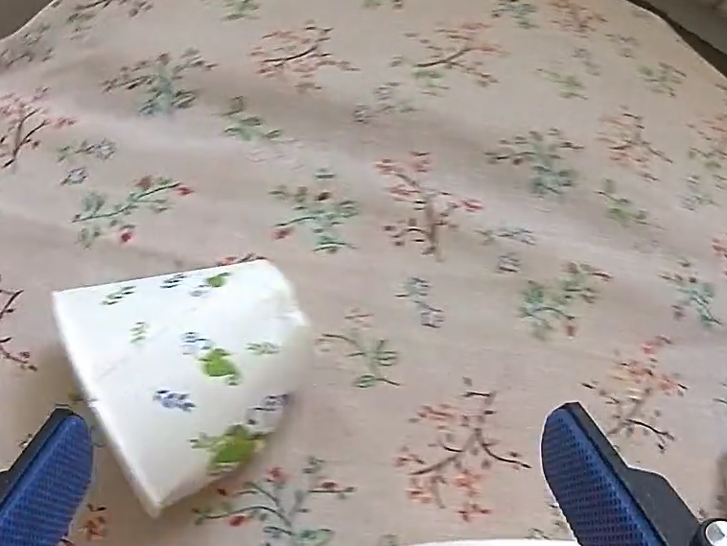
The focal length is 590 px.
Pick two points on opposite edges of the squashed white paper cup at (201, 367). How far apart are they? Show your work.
Actual span ≈ 7.3 cm
Edge pixels: (153, 276), (249, 458)
Span in pixels = sqrt((249 - 153)^2 + (458 - 276)^2) = 206 px
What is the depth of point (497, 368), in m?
0.24
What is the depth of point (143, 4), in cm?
31.4
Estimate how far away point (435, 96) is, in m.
0.31
